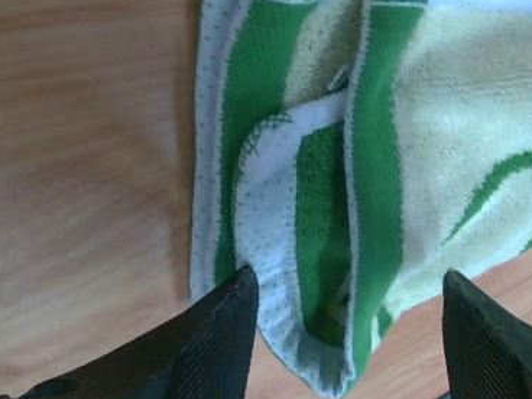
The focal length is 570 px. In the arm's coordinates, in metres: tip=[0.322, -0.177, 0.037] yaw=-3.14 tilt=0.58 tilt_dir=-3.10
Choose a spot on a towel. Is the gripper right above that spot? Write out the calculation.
Towel: pixel (398, 132)
Spot straight below the gripper: (347, 285)
Error right in the image ≈ 0.020 m
Error up in the image ≈ 0.036 m
Image right, in the arm's axes = (cos(yaw), sin(yaw)) = (cos(-3.14), sin(-3.14)) = (-1.000, -0.002)
Image up, in the arm's axes = (-sin(yaw), cos(yaw)) = (0.002, -1.000)
Move = error right * image right + error up * image up = 0.020 * (-1.000, -0.002) + 0.036 * (0.002, -1.000) = (-0.020, -0.036) m
Goal = tip + move = (0.322, -0.177) + (-0.020, -0.036) = (0.302, -0.213) m
Length of the move = sqrt((-0.020)^2 + (-0.036)^2) = 0.041 m
Lined up (within 0.02 m)? 0.041 >= 0.02, so no
